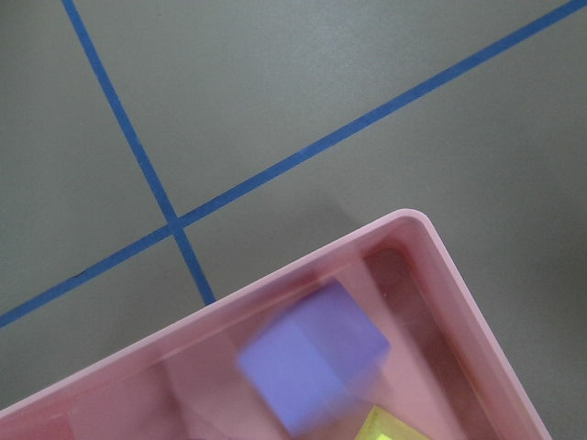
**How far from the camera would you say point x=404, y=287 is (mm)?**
324 millimetres

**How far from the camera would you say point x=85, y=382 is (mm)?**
273 millimetres

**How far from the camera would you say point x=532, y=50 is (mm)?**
341 millimetres

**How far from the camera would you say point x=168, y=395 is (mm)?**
337 millimetres

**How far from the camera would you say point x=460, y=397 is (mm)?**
308 millimetres

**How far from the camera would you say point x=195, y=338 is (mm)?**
326 millimetres

